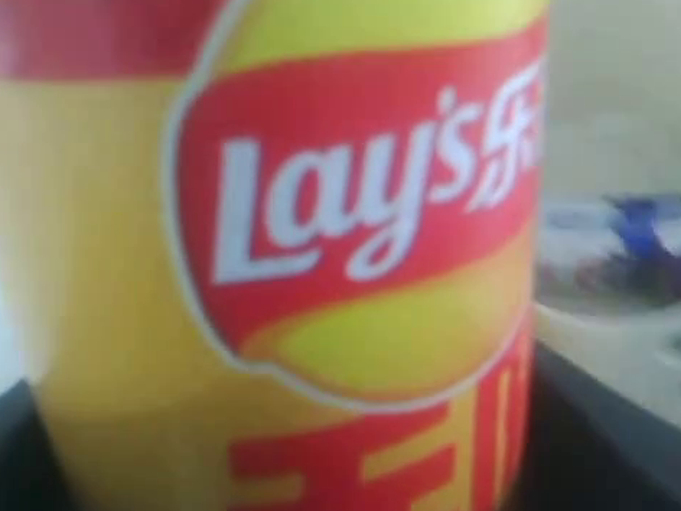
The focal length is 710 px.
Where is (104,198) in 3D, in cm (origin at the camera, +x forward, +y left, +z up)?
(6.2, 2.1, 0.5)

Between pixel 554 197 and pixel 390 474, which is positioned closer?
pixel 390 474

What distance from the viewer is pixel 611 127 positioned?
1.743 feet

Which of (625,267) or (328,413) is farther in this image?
(625,267)

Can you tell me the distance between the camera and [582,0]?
448 millimetres

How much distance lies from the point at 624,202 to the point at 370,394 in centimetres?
38.7

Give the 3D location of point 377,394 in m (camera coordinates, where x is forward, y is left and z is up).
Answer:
(0.074, -0.004, -0.014)

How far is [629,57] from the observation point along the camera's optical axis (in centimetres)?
45.4

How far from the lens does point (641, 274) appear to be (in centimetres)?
40.5

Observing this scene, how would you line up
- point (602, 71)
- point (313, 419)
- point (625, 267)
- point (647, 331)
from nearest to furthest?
1. point (313, 419)
2. point (647, 331)
3. point (625, 267)
4. point (602, 71)

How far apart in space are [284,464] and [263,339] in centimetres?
1.4

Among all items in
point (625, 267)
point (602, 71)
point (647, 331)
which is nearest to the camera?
point (647, 331)

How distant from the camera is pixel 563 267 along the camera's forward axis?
1.386 feet

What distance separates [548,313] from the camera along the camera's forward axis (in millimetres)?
333

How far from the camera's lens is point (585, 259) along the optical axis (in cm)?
41.7

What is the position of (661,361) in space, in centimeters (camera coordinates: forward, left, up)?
(30.9, -13.3, -4.4)

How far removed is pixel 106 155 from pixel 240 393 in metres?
0.03

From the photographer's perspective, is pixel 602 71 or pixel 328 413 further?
pixel 602 71

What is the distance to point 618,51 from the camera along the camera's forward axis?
0.46 meters

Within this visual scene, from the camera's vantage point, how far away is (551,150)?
1.784 ft

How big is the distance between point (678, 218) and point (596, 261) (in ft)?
0.16

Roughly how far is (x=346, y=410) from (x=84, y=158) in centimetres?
3.6

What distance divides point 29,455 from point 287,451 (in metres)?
0.04
